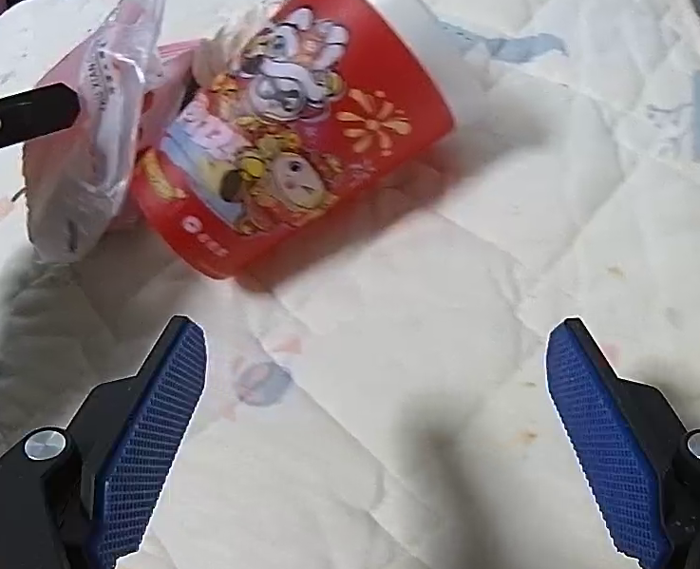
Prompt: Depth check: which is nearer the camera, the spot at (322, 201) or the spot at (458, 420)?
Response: the spot at (458, 420)

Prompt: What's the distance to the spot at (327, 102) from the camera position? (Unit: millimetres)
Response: about 176 mm

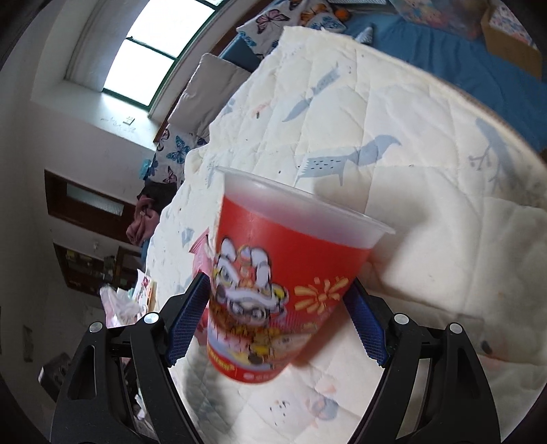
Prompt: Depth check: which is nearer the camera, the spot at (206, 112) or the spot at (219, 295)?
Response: the spot at (219, 295)

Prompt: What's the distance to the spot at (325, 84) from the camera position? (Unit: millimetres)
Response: about 198 mm

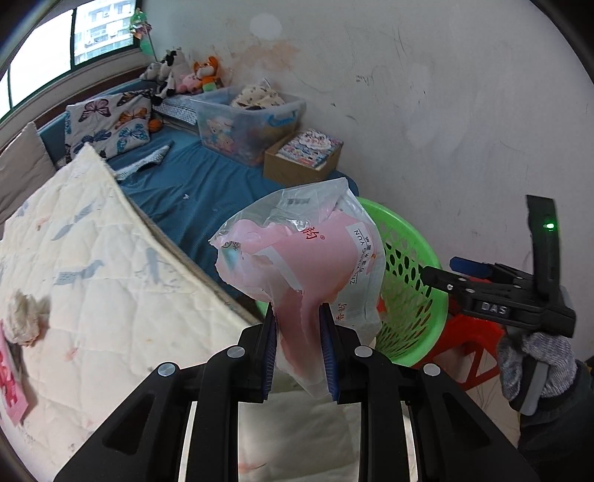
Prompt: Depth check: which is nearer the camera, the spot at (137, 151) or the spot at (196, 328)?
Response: the spot at (196, 328)

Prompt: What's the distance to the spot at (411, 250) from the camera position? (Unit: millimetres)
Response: about 338 mm

